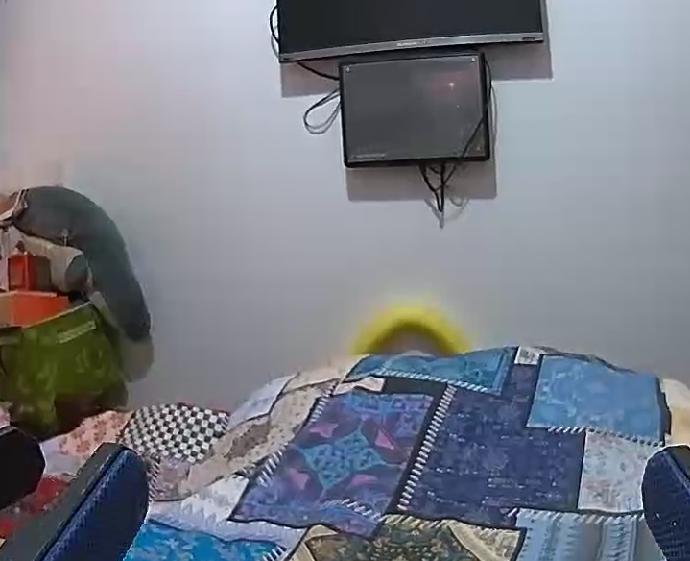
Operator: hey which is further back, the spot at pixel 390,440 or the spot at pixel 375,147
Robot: the spot at pixel 375,147
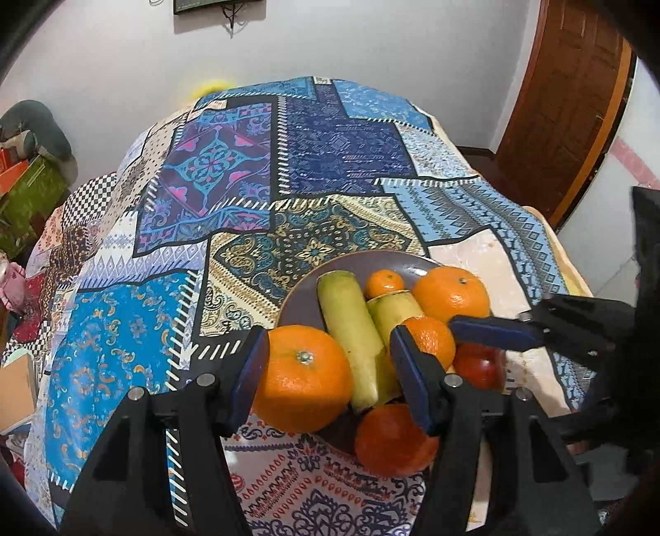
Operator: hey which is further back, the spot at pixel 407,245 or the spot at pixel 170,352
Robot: the spot at pixel 407,245
